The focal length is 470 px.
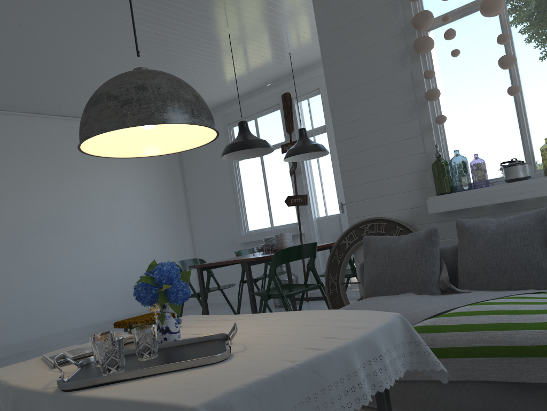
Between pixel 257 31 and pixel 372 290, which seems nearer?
pixel 372 290

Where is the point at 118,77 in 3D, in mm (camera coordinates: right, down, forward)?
(-625, -550, 1908)

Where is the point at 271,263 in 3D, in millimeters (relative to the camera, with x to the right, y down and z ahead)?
(-17, 459, 4406)

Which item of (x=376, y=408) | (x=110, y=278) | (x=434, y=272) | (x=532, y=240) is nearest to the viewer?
(x=376, y=408)

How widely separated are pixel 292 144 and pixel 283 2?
2.68 meters

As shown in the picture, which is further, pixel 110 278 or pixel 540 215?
pixel 110 278

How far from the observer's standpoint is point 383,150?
422cm

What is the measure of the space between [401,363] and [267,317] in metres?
0.70

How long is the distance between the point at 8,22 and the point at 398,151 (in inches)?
161

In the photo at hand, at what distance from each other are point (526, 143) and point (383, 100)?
1231 mm

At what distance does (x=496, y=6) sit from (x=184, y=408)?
349 cm

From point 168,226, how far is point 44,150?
2638 millimetres

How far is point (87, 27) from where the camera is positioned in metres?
5.18

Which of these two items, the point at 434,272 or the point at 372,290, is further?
the point at 372,290

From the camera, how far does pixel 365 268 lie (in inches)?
146

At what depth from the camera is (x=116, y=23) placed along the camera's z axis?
17.0ft

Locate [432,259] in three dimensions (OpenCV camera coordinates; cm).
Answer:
(113, 32, 337)

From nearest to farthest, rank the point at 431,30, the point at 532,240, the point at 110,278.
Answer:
the point at 532,240, the point at 431,30, the point at 110,278

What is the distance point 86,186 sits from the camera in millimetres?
8176

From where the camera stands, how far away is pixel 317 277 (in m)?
4.83

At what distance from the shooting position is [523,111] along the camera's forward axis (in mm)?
3523

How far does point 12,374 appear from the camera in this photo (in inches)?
75.9

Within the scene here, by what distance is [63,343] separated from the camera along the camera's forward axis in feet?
23.5
